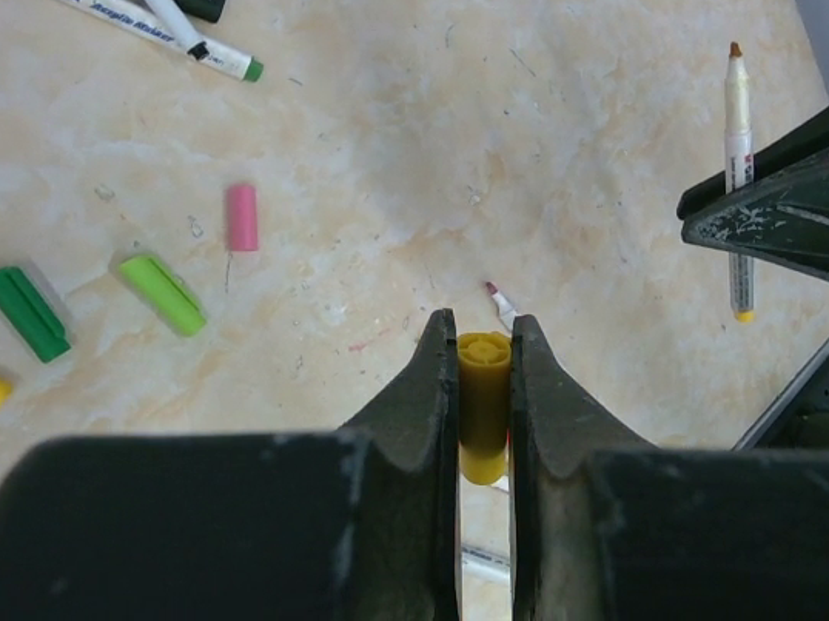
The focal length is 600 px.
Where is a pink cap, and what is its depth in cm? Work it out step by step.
Pixel: (241, 196)
Edges: (239, 184), (244, 250)
Size in the image = √((244 − 239)² + (250 − 184)²) = 66 px
Actual size ≈ 3.2 cm
Depth = focal length × actual size / size in the image = 600 × 3.2 / 66 = 29.1 cm
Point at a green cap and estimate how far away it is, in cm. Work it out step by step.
Pixel: (145, 270)
Edges: (131, 259), (200, 327)
Size in the image = √((200 − 131)² + (327 − 259)²) = 97 px
Actual size ≈ 4.1 cm
Depth = focal length × actual size / size in the image = 600 × 4.1 / 97 = 25.4 cm
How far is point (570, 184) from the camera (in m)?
0.408
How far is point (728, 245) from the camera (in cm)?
24.4
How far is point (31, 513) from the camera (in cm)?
3.2
